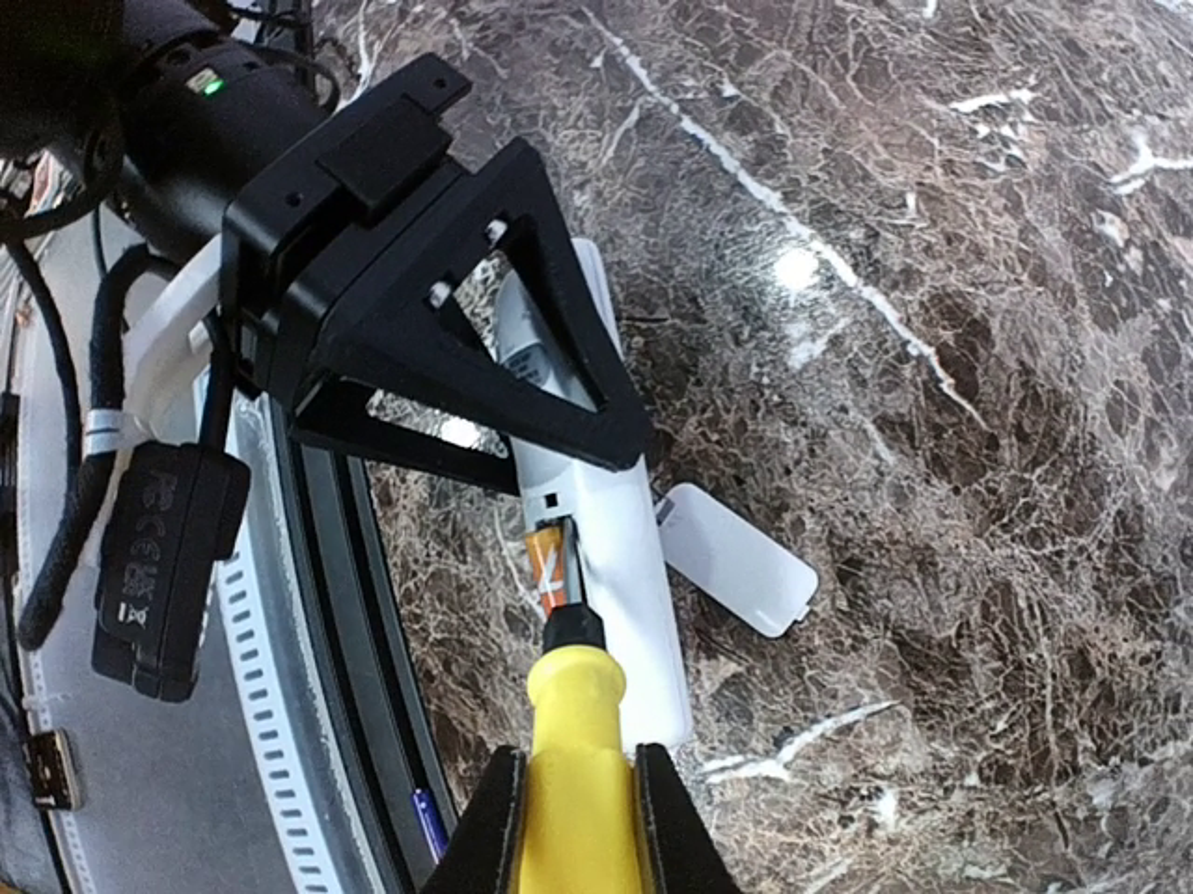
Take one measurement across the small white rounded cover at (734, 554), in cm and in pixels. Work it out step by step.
Actual size ≈ 2.7 cm
Opposite edges: (707, 592), (754, 527)
Size in the image = √((754 - 707)² + (592 - 527)²) = 80 px
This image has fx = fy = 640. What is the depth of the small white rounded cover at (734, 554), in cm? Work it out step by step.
Depth = focal length · actual size / size in the image = 640 · 2.7 / 80 = 21.6 cm
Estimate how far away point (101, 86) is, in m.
0.097
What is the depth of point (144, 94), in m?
0.110
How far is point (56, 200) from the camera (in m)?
0.563
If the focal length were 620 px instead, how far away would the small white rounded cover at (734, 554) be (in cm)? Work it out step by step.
Depth = focal length · actual size / size in the image = 620 · 2.7 / 80 = 20.9 cm
